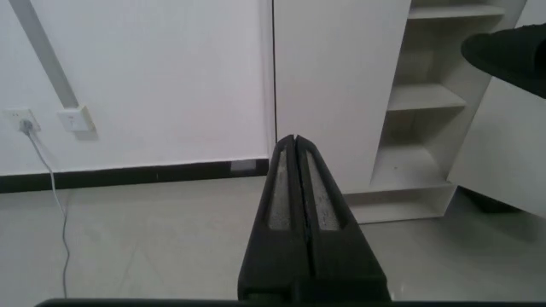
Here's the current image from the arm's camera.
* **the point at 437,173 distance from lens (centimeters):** 64.2
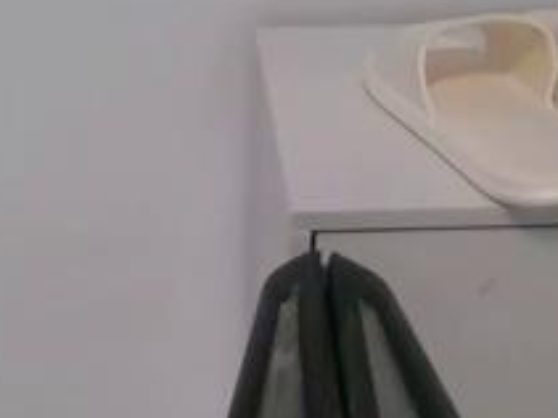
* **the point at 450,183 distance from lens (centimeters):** 33.4
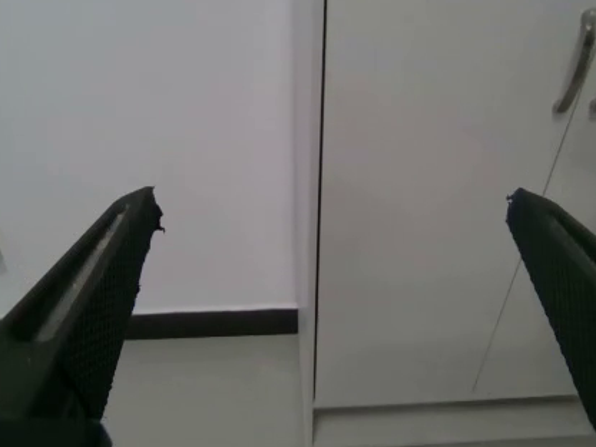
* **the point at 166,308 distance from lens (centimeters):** 74.7
